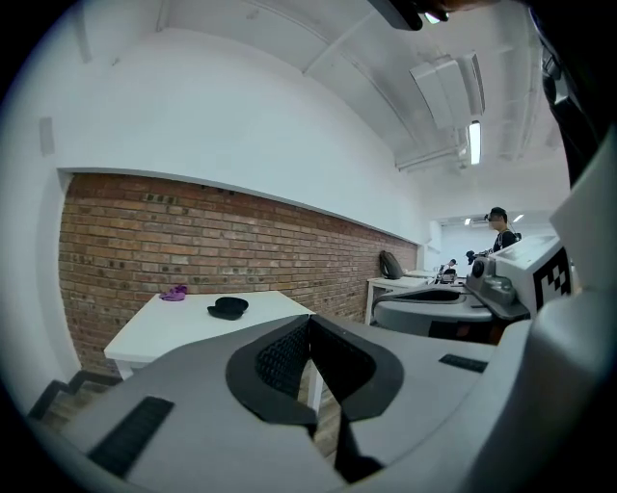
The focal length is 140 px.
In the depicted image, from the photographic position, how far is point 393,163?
7.590 ft

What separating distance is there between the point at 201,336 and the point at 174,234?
2.115 ft

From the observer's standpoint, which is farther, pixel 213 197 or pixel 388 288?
pixel 388 288

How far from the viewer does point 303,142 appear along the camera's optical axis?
3.549ft

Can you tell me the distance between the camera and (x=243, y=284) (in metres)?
0.934

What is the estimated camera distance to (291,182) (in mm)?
1011

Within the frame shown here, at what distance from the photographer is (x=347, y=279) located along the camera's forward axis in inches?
61.48

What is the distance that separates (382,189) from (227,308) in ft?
7.278

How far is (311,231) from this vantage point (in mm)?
1294

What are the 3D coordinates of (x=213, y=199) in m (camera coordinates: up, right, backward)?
(0.290, -0.604, -0.833)

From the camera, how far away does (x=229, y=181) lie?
2.501 feet

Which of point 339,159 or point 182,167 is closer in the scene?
point 182,167

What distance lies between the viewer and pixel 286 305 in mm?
785

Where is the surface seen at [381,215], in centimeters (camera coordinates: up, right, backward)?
(39.2, 99.6, -180.9)

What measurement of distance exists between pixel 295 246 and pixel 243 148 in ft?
2.666

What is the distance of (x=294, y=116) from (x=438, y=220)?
461.8 centimetres

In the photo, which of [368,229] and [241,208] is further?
[368,229]
